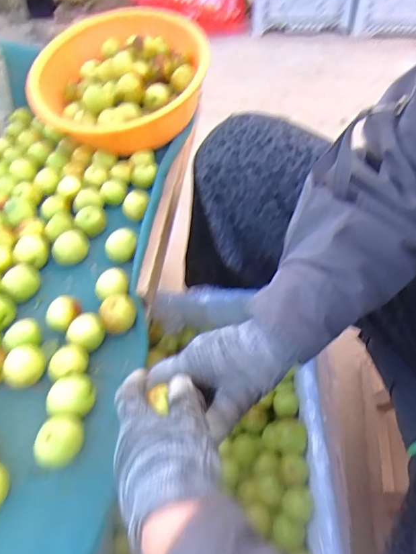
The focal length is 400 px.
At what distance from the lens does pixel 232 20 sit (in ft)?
6.13

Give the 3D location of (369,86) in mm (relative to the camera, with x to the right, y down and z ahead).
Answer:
(627, -736, 1532)

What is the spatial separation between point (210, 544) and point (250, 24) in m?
2.20

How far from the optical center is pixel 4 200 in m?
0.56

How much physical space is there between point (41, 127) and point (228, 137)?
1.109 ft

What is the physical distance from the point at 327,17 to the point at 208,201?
5.724 ft

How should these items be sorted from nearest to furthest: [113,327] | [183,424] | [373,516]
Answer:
[183,424]
[113,327]
[373,516]

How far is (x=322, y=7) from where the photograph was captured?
68.07 inches

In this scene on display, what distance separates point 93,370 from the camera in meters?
0.42

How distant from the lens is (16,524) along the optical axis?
33.9 centimetres

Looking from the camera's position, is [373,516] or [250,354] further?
[373,516]

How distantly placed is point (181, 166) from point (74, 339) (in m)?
0.30

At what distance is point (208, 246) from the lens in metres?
0.65

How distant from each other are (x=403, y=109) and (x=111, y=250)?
33.8 cm

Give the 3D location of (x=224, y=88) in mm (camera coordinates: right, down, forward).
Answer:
(58, -667, 1421)

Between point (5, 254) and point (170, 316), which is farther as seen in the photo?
point (170, 316)

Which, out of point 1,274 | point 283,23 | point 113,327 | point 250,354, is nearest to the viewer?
point 250,354

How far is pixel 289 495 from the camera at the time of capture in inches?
19.42

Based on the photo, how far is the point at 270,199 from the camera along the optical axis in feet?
1.45

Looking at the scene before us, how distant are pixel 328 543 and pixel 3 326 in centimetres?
42.0

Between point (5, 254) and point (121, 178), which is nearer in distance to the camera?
point (5, 254)

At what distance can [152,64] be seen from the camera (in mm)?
630

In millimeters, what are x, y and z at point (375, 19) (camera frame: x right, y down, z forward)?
(729, -1121, 1721)
